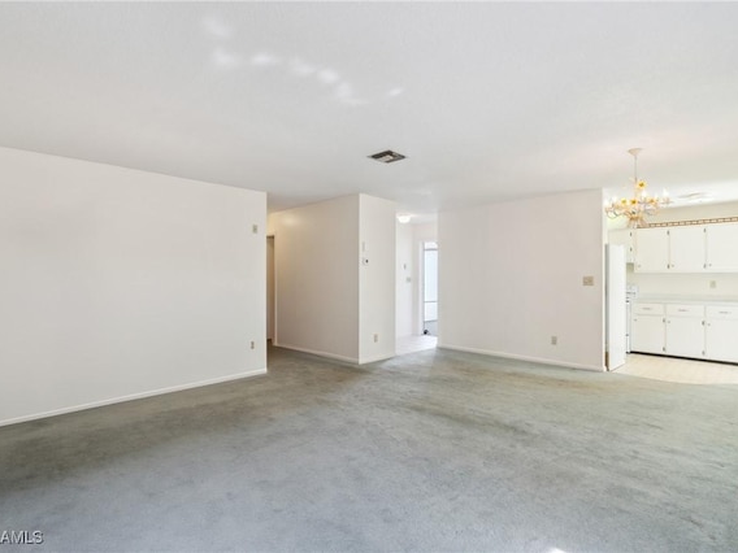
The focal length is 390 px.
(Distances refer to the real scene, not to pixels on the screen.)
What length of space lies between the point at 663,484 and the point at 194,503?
9.08 ft

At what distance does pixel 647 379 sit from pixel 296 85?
5.21 m

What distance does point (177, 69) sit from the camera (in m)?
2.22

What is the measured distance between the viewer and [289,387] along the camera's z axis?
14.9 feet

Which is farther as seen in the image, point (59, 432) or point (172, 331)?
point (172, 331)

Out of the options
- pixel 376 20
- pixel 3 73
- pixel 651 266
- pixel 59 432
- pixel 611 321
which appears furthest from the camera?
pixel 651 266

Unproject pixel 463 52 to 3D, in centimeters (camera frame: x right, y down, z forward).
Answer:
(50, -118, 205)

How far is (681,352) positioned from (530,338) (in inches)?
93.8

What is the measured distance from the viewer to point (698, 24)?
184 centimetres

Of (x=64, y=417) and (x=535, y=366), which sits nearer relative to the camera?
(x=64, y=417)

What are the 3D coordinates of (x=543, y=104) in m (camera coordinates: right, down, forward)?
(1.20, -1.18, 2.67)

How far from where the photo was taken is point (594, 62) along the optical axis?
2156mm

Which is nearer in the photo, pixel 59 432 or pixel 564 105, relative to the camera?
pixel 564 105

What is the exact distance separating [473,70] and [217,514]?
283 cm

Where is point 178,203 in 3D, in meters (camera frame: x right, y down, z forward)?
(-2.22, -0.86, 4.55)

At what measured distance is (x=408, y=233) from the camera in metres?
8.79

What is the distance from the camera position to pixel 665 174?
177 inches

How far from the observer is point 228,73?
2.27m

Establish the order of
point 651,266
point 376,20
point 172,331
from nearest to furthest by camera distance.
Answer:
point 376,20, point 172,331, point 651,266

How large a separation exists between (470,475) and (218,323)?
141 inches

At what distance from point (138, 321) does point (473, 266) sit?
4976 millimetres

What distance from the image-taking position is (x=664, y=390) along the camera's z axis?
4.37m

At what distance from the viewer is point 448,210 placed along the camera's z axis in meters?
6.97
